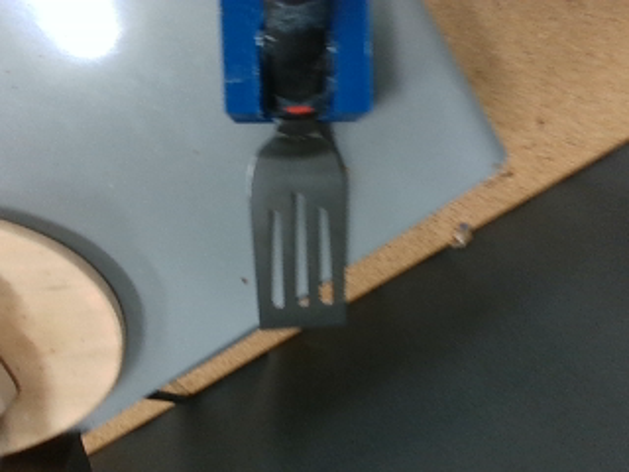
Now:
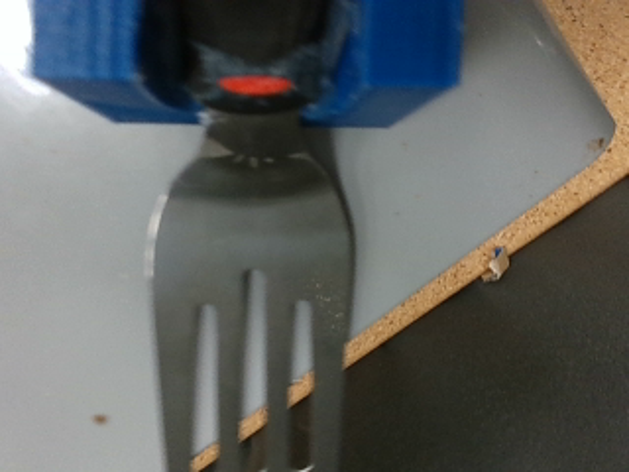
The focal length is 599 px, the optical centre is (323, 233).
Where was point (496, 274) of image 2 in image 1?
[462, 244]
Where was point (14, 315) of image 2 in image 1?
[214, 224]
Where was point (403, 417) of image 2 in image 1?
[385, 337]
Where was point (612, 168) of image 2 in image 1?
[554, 173]
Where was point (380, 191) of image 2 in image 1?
[394, 181]
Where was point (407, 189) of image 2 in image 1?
[407, 181]
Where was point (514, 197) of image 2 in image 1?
[458, 189]
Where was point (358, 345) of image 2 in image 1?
[356, 288]
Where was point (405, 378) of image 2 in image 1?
[389, 312]
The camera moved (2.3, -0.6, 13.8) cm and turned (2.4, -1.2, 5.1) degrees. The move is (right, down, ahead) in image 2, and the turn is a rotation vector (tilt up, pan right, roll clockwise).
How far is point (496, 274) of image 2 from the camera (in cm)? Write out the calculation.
Same point in image 1: (462, 244)
Lens distortion: small
With the camera's turn undone = (462, 244) rotated by (-2.4, 1.2, -5.1) degrees = (477, 256)
Parallax in x = 477 − 496 = -19 px
Pixels from centre = 477 − 323 = 154 px
Depth = (focal length × move right − pixels from centre × move ahead) / parallax = (599 × 2.3 − 154 × 13.8) / (-19) = (1377.7 − 2125.2) / (-19) = -747.5 / (-19) = 39.3 cm
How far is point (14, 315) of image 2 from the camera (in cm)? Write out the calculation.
Same point in image 1: (214, 224)
Lens distortion: small
With the camera's turn undone = (214, 224) rotated by (-2.4, 1.2, -5.1) degrees = (228, 258)
Parallax in x = 228 − 14 = 214 px
Pixels from centre = 228 − 323 = -95 px
Depth = (focal length × move right − pixels from centre × move ahead) / parallax = (599 × 2.3 − (-95) × 13.8) / 214 = (1377.7 − (-1311)) / 214 = 2688.7 / 214 = 12.6 cm
